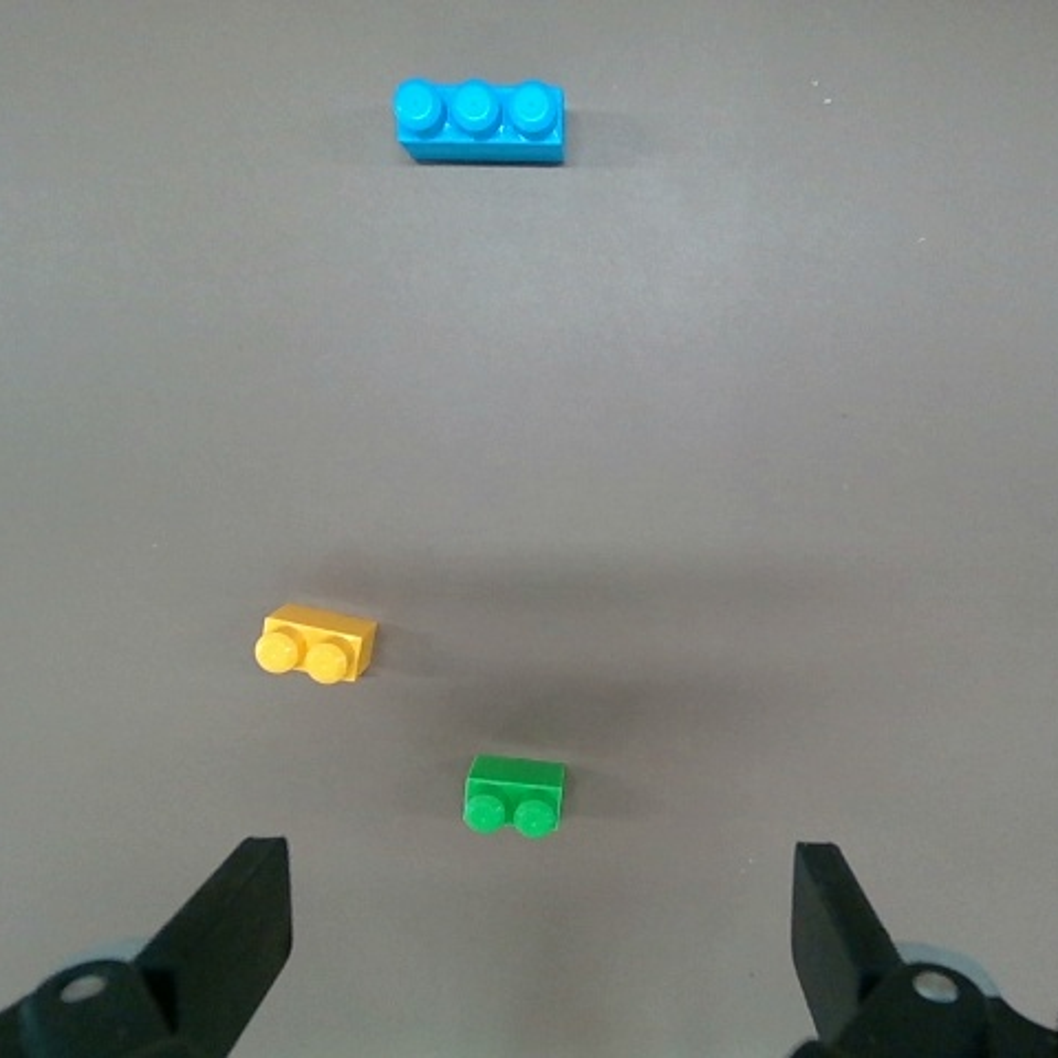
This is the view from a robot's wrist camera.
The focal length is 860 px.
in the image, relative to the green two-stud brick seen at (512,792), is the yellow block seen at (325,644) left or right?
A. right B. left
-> B
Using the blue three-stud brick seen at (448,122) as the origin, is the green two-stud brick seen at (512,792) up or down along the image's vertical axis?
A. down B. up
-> A
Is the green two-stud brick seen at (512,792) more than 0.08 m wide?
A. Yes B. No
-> B
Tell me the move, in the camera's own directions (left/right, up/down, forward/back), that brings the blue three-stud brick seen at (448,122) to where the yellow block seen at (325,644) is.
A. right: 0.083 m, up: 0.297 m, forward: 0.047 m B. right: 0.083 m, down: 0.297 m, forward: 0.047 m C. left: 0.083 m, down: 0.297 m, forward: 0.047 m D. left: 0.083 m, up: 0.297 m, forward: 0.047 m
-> C
